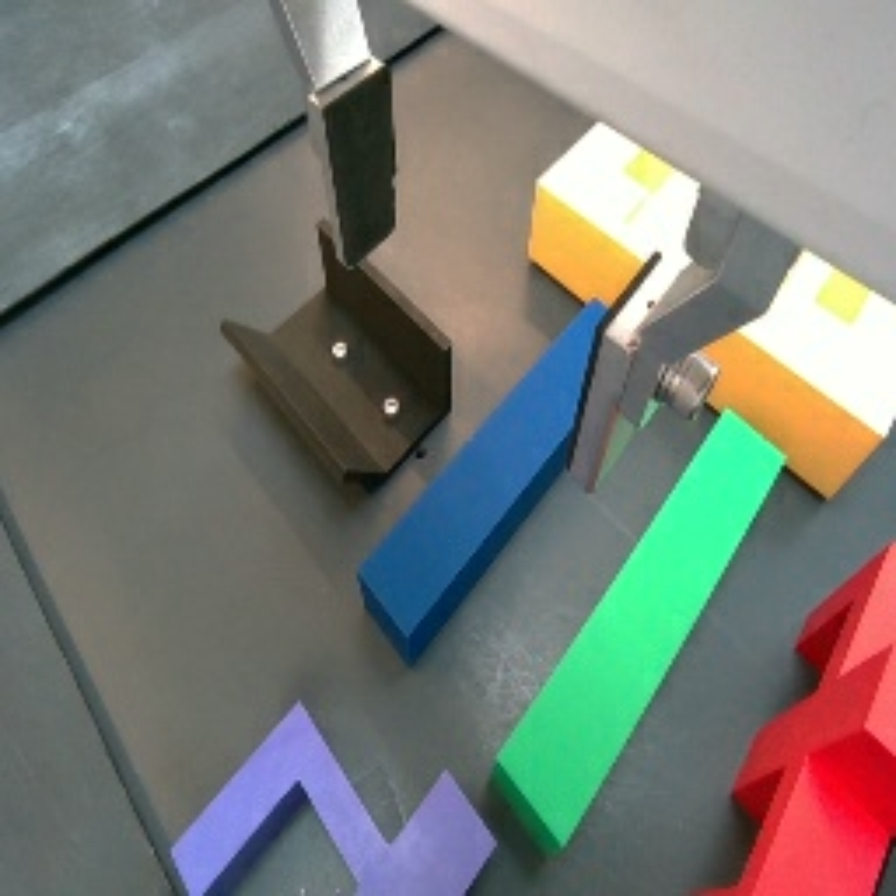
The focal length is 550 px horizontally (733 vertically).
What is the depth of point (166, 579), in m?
0.303
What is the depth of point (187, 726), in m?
0.270
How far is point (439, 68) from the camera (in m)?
0.527
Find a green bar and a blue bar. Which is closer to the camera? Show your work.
Green bar: at (656, 631), depth ~ 25.3 cm
Blue bar: at (509, 477), depth ~ 28.8 cm
Depths: 25.3 < 28.8
Closer to the camera: green bar
